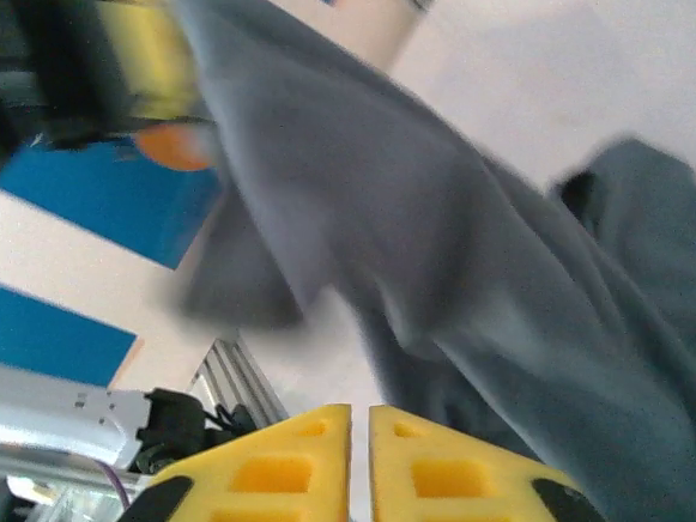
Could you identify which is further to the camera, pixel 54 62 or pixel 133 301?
pixel 133 301

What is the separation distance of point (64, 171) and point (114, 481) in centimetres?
44.3

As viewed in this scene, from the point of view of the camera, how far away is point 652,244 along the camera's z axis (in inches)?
12.01

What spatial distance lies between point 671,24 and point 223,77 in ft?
1.310

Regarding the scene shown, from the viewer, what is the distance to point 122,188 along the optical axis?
716mm

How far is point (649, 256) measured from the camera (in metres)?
0.301

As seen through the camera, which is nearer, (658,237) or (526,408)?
(526,408)

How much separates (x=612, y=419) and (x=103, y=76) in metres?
0.291

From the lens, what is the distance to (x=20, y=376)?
0.447m

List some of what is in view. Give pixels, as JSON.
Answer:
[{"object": "t-shirt", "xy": [452, 271]}]

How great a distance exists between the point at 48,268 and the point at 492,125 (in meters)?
0.652

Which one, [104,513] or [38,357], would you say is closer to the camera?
[38,357]

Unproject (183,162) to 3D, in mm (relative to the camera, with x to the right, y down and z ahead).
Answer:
(-259, -156, 743)

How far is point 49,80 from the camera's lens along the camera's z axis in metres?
0.210

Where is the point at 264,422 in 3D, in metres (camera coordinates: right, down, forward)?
(-0.106, 0.205, 0.599)

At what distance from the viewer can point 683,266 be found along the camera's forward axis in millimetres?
286

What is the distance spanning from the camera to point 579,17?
1.551 feet

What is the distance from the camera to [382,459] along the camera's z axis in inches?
2.74
